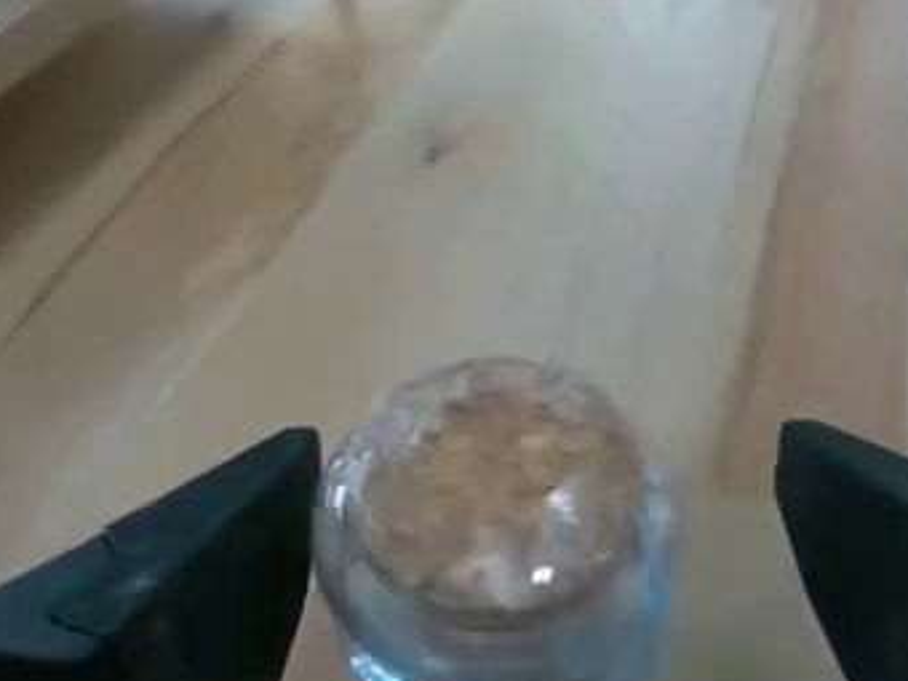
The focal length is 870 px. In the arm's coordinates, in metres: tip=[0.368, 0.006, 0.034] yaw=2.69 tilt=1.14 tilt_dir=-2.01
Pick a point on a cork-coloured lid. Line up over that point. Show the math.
Cork-coloured lid: at (490, 463)
Spot straight below the gripper: (542, 463)
Offset right in the picture ≈ -0.006 m
Offset up in the picture ≈ -0.010 m
Picture right, in the arm's axes = (cos(yaw), sin(yaw)) = (cos(2.69), sin(2.69)) = (-0.900, 0.436)
Picture up, in the arm's axes = (-sin(yaw), cos(yaw)) = (-0.436, -0.900)
Move = offset right × picture right + offset up × picture up = -0.006 × (-0.900, 0.436) + (-0.010) × (-0.436, -0.900) = (0.010, 0.006) m
Target = tip + move = (0.368, 0.006) + (0.010, 0.006) = (0.378, 0.012) m
Length of the move = √(0.010² + 0.006²) = 0.012 m
Lined up to begin with (within 0.02 m)? 0.012 < 0.02, so yes
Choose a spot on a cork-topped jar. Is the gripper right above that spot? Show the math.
Cork-topped jar: at (495, 522)
Spot straight below the gripper: (542, 463)
Offset right in the picture ≈ -0.006 m
Offset up in the picture ≈ -0.016 m
Picture right, in the arm's axes = (cos(yaw), sin(yaw)) = (cos(2.69), sin(2.69)) = (-0.900, 0.436)
Picture up, in the arm's axes = (-sin(yaw), cos(yaw)) = (-0.436, -0.900)
Move = offset right × picture right + offset up × picture up = -0.006 × (-0.900, 0.436) + (-0.016) × (-0.436, -0.900) = (0.012, 0.012) m
Target = tip + move = (0.368, 0.006) + (0.012, 0.012) = (0.380, 0.018) m
Length of the move = √(0.012² + 0.012²) = 0.017 m
Lined up (within 0.02 m)? 0.017 < 0.02, so yes
